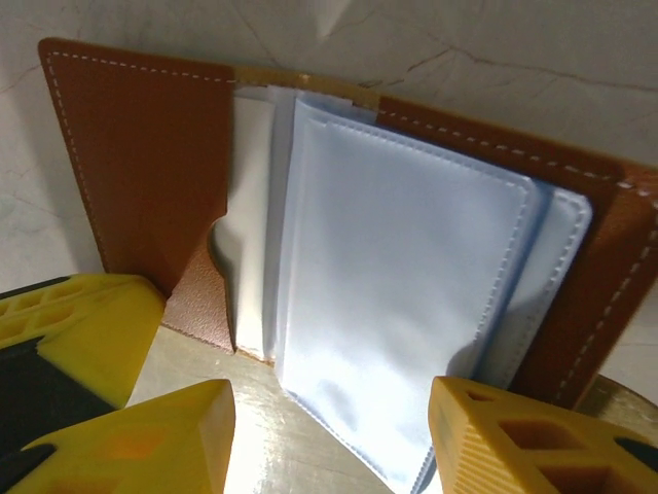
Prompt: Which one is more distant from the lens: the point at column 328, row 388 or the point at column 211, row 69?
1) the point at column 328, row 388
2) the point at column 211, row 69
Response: 1

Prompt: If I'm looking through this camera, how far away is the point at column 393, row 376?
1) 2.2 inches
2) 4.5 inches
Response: 2

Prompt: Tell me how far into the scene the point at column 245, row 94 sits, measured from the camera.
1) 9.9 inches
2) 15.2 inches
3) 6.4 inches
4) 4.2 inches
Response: 4

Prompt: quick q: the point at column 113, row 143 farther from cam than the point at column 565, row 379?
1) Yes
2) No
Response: 1

